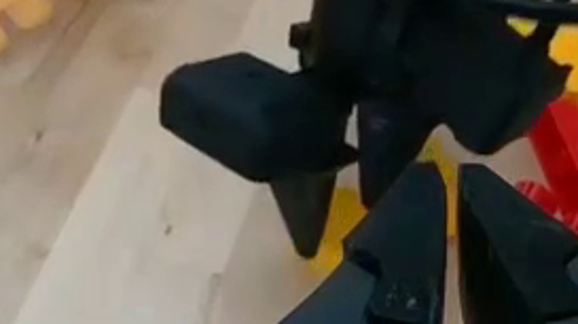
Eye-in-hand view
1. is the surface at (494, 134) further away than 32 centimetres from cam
No
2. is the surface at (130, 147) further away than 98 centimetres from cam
No
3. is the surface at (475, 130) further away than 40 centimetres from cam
No
